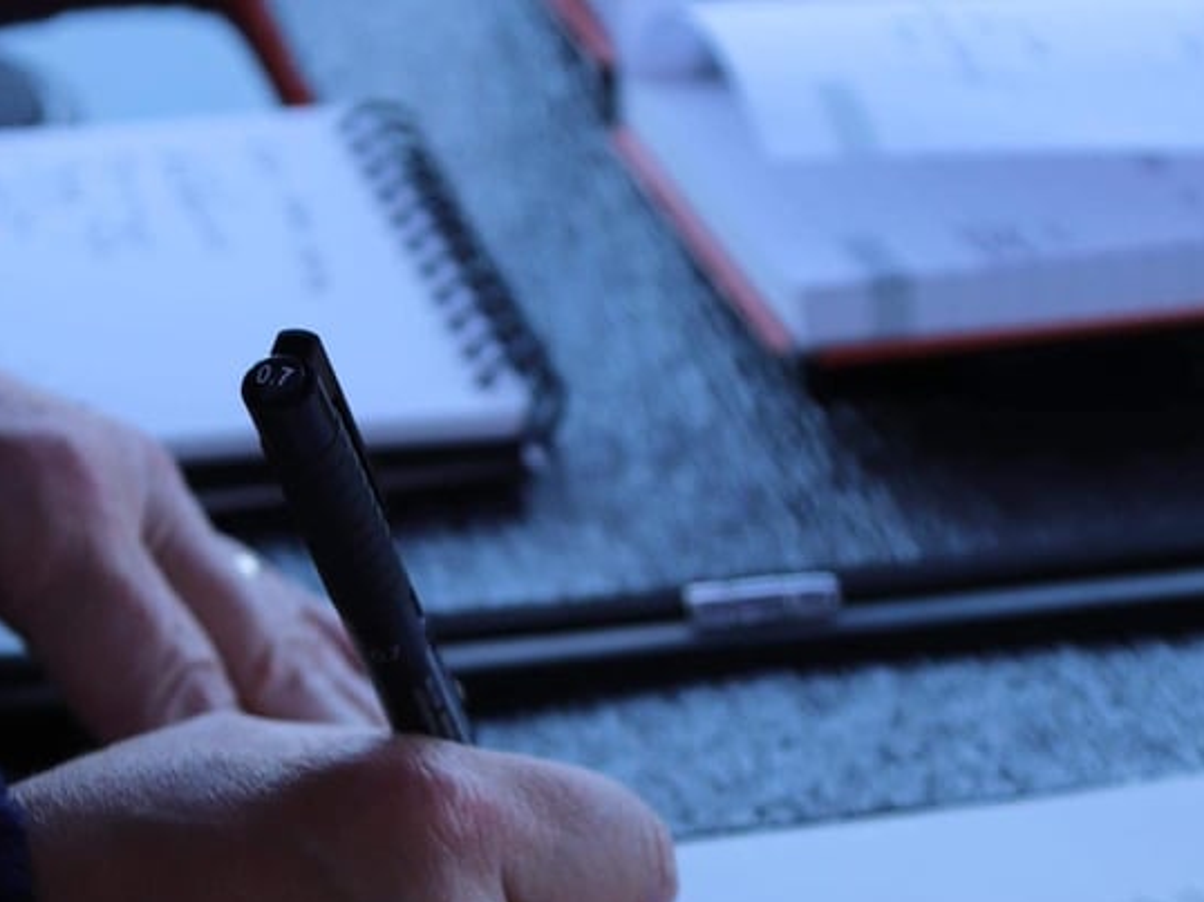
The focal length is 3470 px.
| the black pen @ x=347, y=529 depth (from camera) | 51.4 cm |
| the metal spiral binding @ x=450, y=258 grip opening | 1.5 cm |
| the black pen @ x=347, y=529 grasp width | 1.2 cm |
| nearest pick (the pen clip @ x=327, y=390, the metal spiral binding @ x=450, y=258) | the pen clip |
